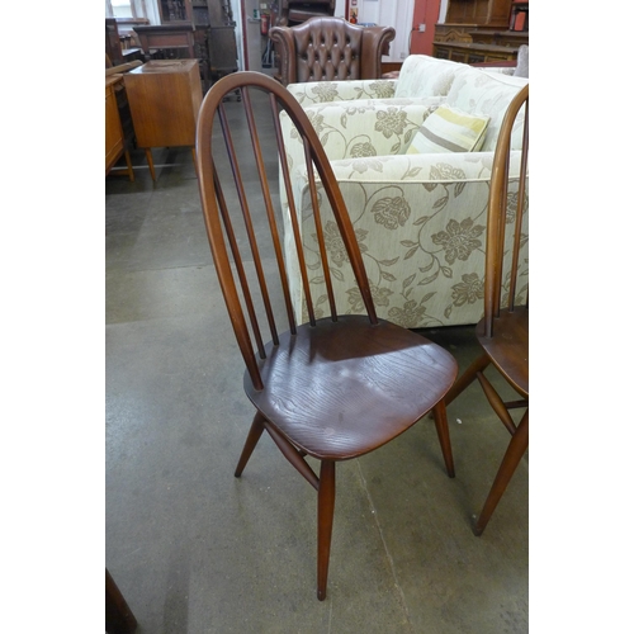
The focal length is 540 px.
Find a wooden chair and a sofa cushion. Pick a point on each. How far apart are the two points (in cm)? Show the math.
Wooden chair: pixel (311, 358), depth ≈ 111.6 cm
Sofa cushion: pixel (486, 100), depth ≈ 174.4 cm
Offset across the image ≈ 97.0 cm
Depth offset = 174.4 - 111.6 = 62.8 cm
Total distance = √(offset across the image² + depth offset²) = √(97.0² + 62.8²) = 115.6 cm
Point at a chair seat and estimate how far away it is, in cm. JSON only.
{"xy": [349, 384], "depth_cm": 104.1}
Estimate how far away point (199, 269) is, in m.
2.182
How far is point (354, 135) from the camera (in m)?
2.000
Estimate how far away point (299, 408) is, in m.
0.994
